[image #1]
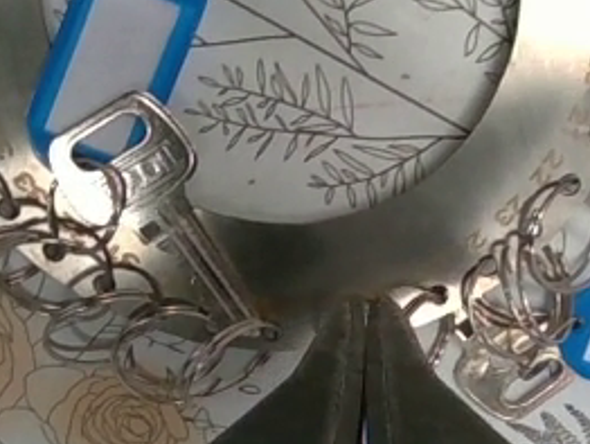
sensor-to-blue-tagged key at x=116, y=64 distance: 0.17 m
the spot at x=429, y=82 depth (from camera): 0.17 m
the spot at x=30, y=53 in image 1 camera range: 0.17 m
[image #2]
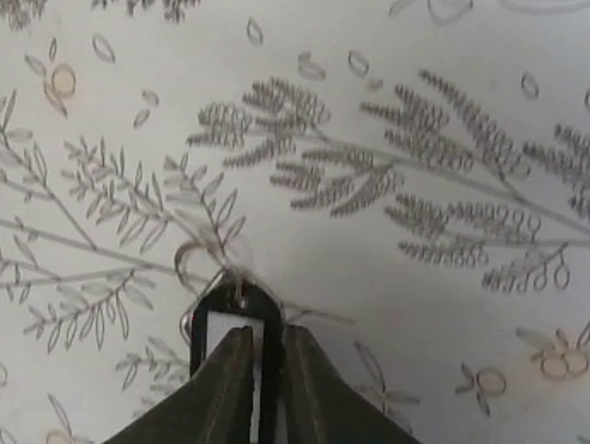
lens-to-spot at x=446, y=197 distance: 0.14 m
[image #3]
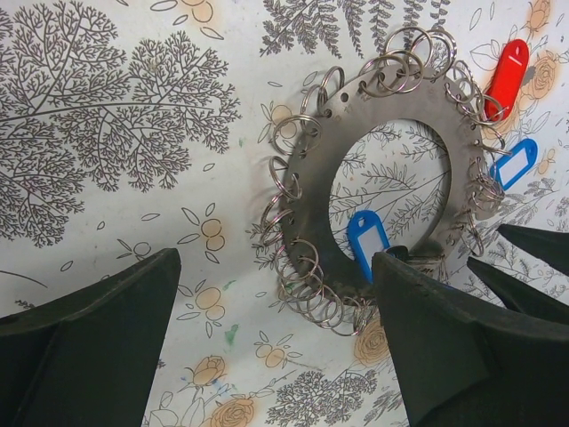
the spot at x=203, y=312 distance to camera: 0.17 m
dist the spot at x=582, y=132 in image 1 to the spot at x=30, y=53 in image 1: 0.11 m
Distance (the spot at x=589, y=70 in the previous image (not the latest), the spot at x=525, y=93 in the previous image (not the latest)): 0.01 m
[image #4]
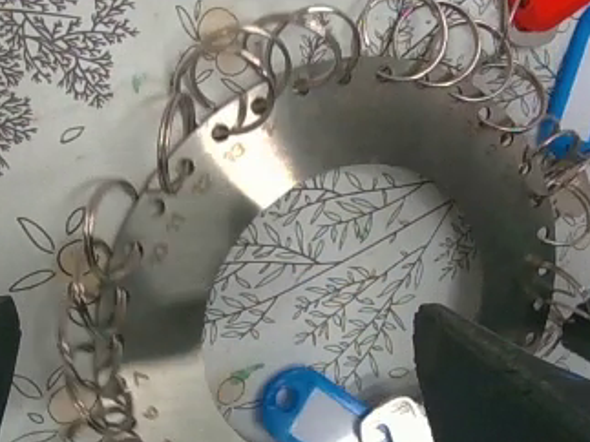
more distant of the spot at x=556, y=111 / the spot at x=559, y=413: the spot at x=556, y=111
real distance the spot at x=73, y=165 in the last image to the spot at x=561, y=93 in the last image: 0.14 m
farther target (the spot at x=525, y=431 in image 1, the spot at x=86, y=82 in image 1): the spot at x=525, y=431 in image 1
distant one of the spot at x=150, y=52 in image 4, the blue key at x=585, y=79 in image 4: the blue key at x=585, y=79 in image 4
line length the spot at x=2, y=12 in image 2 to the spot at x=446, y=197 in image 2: 0.12 m
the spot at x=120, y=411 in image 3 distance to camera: 0.10 m
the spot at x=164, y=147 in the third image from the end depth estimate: 0.16 m
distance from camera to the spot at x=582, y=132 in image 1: 0.17 m
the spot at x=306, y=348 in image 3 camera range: 0.21 m
